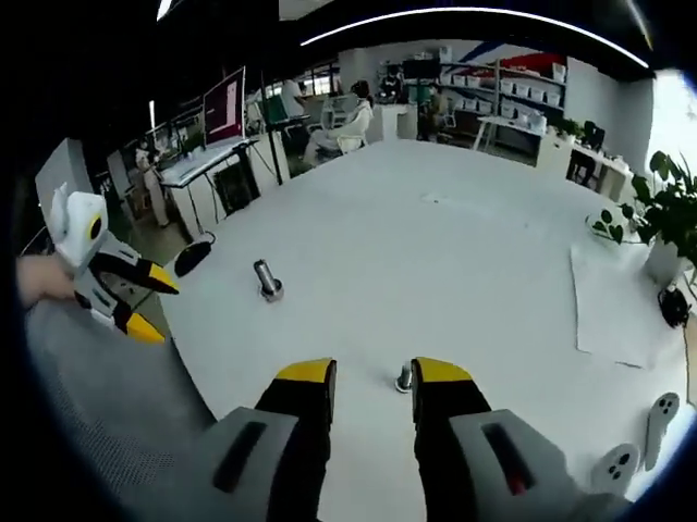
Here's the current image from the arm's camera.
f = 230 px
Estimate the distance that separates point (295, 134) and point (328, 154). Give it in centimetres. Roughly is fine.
129 centimeters
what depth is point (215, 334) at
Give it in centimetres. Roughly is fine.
29 centimeters
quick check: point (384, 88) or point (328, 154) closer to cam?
point (328, 154)
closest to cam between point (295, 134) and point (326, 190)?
point (326, 190)
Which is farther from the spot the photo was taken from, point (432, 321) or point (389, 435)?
point (432, 321)
